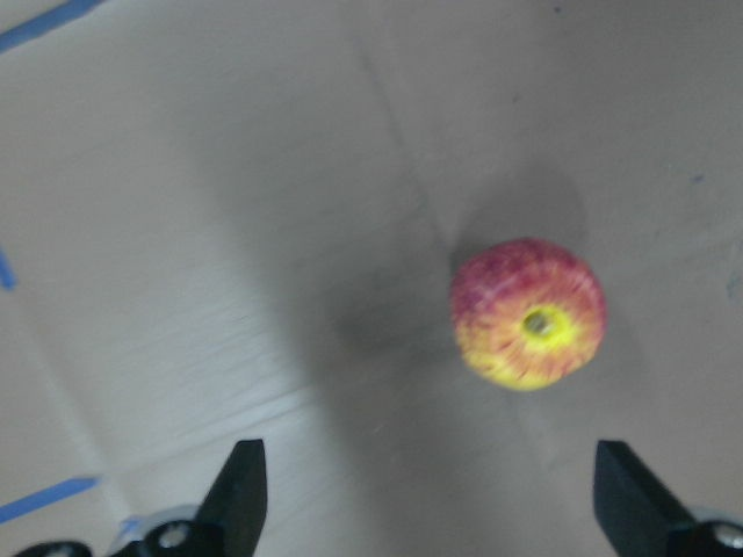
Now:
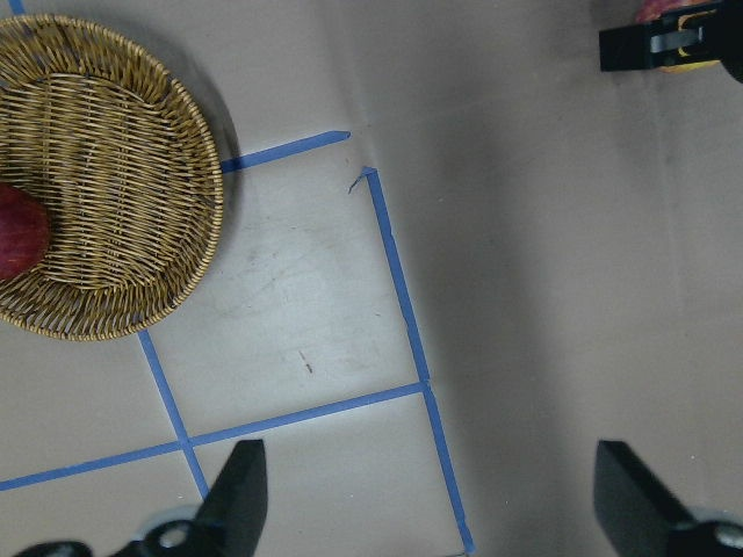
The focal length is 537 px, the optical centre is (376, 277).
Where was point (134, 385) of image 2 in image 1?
out of view
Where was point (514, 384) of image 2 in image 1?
out of view
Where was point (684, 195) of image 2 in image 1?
hidden
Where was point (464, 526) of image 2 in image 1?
out of view
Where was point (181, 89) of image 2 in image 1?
out of view
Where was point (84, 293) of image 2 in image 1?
out of view
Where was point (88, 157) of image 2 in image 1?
out of view
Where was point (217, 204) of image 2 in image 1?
out of view
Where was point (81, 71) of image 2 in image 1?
out of view
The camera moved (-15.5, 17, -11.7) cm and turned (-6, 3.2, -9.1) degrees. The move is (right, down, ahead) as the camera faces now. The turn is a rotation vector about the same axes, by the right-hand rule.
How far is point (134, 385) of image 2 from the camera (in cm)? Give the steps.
Match in image 1: out of view, so can't triangulate
Depth ~ 49.1 cm
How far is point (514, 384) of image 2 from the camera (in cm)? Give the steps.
Match in image 1: out of view, so can't triangulate
Depth ~ 49.3 cm
